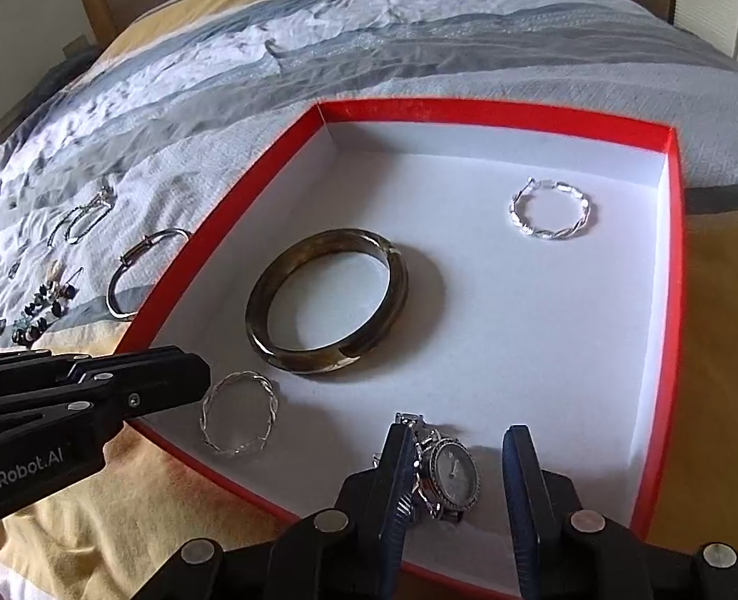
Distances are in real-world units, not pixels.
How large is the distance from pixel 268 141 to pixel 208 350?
0.584 feet

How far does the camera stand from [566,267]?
6.79 inches

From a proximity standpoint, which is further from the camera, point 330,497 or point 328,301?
point 328,301

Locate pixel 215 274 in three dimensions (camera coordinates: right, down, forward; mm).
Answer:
(-78, -13, 212)

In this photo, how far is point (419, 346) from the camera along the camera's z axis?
0.556 ft

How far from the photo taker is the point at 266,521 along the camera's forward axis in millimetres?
136

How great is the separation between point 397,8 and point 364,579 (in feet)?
2.351

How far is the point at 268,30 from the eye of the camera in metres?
0.675

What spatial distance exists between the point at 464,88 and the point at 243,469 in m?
0.278

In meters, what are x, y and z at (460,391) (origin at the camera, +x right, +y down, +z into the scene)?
(0.032, 0.033, 0.152)

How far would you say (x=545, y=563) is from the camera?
61 mm

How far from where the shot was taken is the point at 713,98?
0.235 metres

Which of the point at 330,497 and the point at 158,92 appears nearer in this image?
the point at 330,497

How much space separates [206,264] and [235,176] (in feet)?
0.355

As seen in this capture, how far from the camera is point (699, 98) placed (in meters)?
0.236

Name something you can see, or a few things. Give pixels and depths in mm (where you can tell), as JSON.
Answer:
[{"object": "small twisted silver ring", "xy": [552, 208]}, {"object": "dark bangle", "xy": [328, 309]}, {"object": "twisted silver bracelet", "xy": [237, 413]}, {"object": "silver watch", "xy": [452, 476], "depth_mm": 126}]

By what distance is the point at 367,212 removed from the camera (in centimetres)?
22.8
